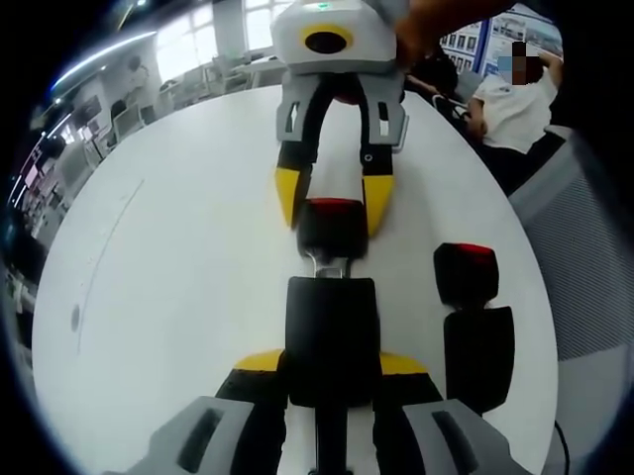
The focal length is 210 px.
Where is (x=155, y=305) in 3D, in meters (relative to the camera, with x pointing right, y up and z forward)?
(-0.151, -0.045, 0.135)

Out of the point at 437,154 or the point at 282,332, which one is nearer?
the point at 282,332

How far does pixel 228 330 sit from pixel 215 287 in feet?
0.120

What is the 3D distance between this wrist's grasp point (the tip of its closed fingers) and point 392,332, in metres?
0.044

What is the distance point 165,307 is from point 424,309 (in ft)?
0.678

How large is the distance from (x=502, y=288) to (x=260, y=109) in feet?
1.640

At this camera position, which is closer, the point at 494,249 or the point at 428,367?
the point at 428,367

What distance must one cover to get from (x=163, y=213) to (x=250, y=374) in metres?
0.223

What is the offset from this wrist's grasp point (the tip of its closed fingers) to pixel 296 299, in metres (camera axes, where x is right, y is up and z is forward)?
(-0.020, 0.034, -0.003)

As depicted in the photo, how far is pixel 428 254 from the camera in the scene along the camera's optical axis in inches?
6.36

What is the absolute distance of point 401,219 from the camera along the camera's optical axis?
0.595ft

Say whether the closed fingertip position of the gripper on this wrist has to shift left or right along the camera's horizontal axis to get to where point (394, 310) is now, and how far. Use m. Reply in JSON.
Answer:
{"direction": "right", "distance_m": 0.044}

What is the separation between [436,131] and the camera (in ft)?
0.978

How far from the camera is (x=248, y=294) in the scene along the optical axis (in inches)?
5.69

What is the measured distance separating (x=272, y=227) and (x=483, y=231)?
0.213m

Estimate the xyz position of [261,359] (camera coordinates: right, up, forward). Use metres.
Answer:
(-0.033, -0.053, 0.092)

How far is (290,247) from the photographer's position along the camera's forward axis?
0.543 ft

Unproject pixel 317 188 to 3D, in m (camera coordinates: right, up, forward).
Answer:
(-0.009, 0.066, 0.202)

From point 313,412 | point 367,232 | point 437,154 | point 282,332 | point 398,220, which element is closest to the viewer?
point 313,412

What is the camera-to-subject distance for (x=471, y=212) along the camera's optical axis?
19.0 centimetres

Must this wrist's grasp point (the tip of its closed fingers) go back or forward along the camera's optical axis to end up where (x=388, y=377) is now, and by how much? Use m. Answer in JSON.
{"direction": "back", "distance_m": 0.037}

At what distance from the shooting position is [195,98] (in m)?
2.197

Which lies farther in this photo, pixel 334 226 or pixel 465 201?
pixel 465 201

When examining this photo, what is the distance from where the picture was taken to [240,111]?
357 mm

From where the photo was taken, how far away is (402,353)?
4.80 inches

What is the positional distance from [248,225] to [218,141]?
21.9cm

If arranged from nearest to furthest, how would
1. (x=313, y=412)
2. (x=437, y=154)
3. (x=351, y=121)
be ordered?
(x=313, y=412), (x=437, y=154), (x=351, y=121)
